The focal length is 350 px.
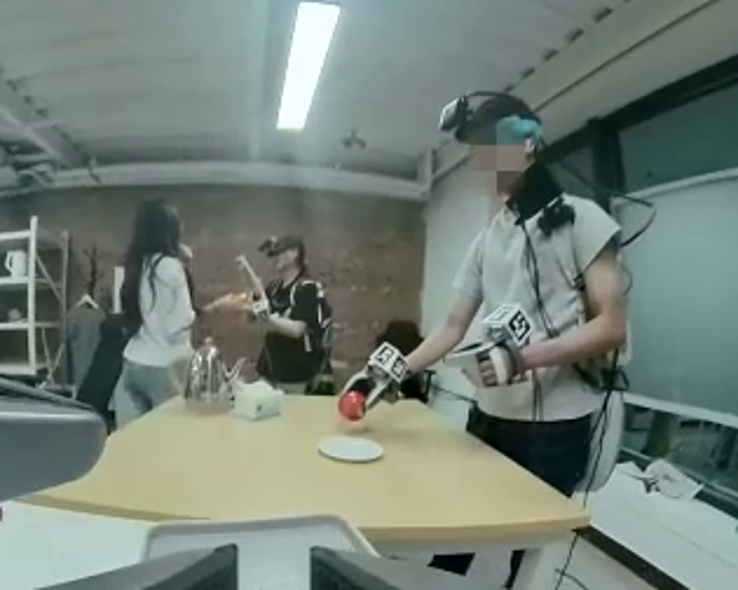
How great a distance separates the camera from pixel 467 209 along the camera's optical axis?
11.025 ft

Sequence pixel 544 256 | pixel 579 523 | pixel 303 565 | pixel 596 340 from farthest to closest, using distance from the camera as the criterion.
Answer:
pixel 544 256 → pixel 596 340 → pixel 579 523 → pixel 303 565

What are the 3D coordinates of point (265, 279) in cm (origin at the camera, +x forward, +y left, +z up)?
(351.2, 102.2, 17.5)

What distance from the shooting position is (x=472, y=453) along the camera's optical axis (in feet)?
2.774

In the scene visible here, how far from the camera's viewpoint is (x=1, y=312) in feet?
7.995

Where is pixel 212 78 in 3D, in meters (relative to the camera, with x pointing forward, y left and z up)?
(2.349, 1.043, 1.652)

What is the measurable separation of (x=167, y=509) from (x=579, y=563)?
2.164 metres

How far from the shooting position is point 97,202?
9.784ft

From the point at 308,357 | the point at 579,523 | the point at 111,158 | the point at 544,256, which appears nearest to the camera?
the point at 579,523

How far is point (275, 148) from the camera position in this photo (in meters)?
3.539

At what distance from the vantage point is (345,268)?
378.0 cm

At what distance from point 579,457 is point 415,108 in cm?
290.3

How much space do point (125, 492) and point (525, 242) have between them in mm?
1012

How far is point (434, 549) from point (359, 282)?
3.384m

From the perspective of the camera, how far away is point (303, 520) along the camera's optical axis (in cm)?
39.3

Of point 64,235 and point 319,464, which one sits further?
point 64,235

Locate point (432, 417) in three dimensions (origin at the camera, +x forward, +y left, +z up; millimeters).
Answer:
(1216, -234, -420)

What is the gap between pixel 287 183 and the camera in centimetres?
350.9

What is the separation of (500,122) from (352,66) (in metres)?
1.991

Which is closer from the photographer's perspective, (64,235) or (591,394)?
(591,394)

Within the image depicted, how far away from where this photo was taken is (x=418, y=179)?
12.822 feet

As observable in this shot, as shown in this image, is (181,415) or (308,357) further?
(308,357)

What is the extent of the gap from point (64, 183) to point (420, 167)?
3.626 metres
